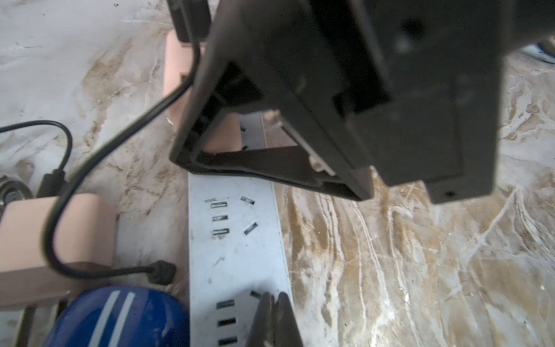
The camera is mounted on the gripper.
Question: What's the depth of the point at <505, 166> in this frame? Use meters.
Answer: The z-distance from the camera to the point at <505, 166> is 0.18 meters.

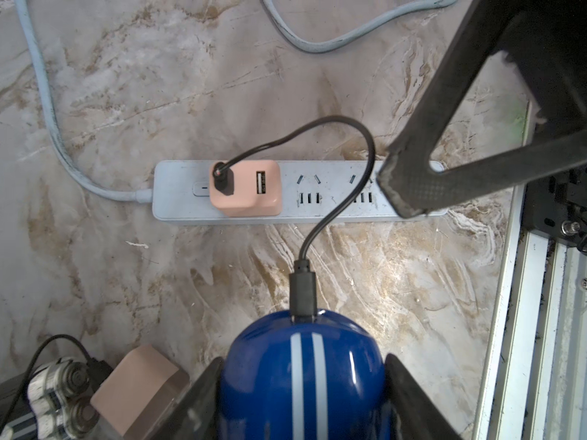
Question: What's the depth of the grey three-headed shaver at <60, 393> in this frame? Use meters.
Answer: The z-distance from the camera to the grey three-headed shaver at <60, 393> is 0.16 meters.

